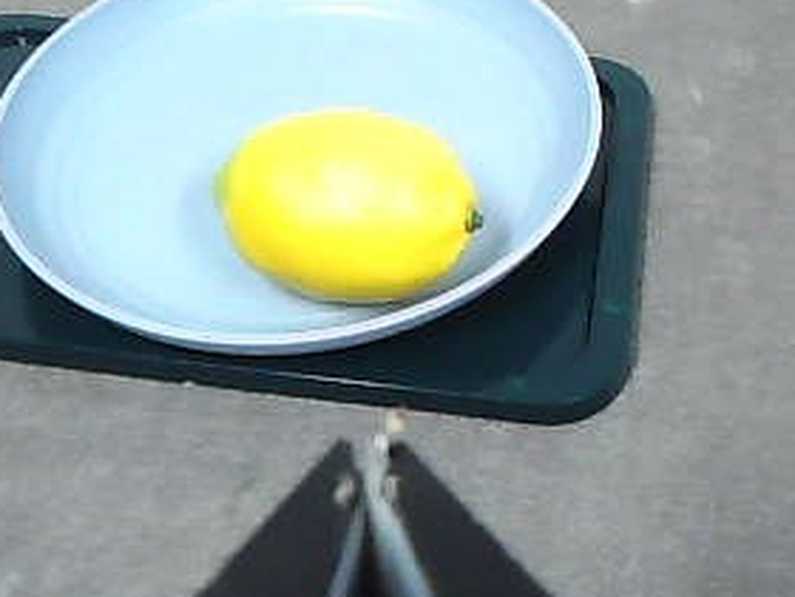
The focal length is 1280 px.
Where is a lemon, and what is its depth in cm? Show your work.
Position in the image: (350, 203)
Endpoints: (220, 204), (475, 204)
Span in pixels = 475 − 220 = 255 px
Actual span ≈ 7.3 cm
Distance = focal length × actual span ÷ span in pixels = 1280 × 7.3 ÷ 255 = 36.6 cm
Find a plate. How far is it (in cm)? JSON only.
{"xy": [114, 123], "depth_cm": 43.8}
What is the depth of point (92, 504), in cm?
34.5
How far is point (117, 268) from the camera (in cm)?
39.5
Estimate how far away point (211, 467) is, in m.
0.352
